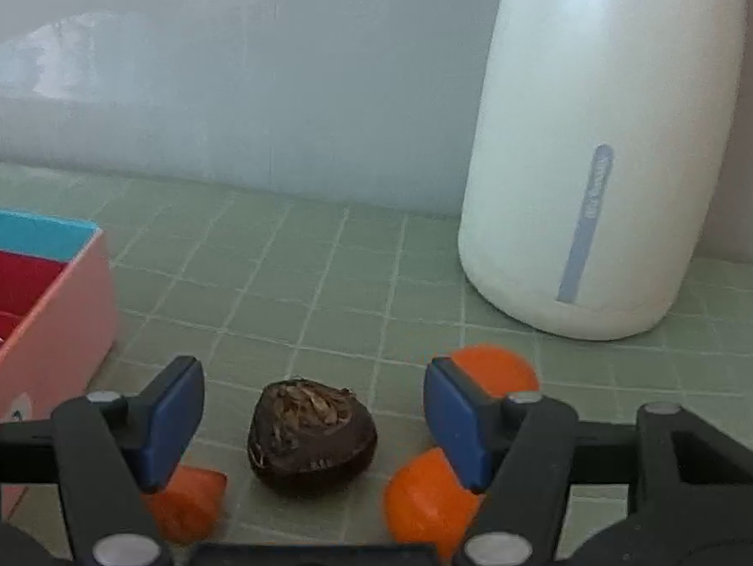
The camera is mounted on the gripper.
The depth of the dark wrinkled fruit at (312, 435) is 20 centimeters.
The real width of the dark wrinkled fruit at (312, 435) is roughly 4 centimeters.
